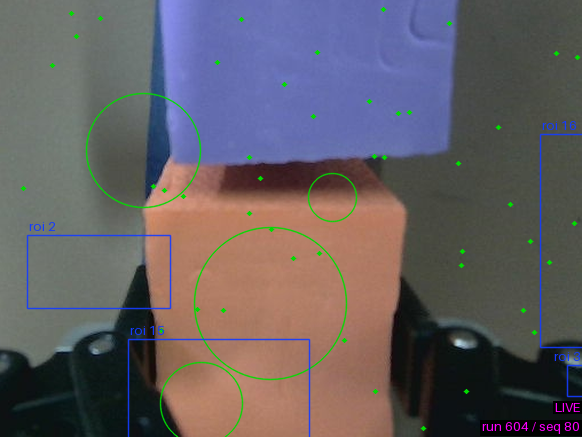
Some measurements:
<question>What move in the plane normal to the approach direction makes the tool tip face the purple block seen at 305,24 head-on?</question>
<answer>right: 0.5 cm and up: 7.5 cm</answer>
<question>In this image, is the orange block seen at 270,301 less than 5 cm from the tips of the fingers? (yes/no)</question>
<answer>yes</answer>
